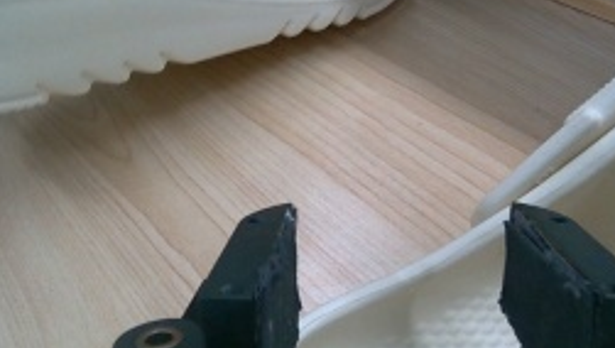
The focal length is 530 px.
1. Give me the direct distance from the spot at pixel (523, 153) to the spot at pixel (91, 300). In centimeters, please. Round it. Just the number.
18
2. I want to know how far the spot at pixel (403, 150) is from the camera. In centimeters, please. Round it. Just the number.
23
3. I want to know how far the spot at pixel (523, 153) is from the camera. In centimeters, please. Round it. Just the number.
22
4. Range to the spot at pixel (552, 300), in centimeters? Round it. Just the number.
7
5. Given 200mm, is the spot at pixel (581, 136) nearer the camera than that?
Yes.
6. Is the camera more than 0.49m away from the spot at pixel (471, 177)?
No.
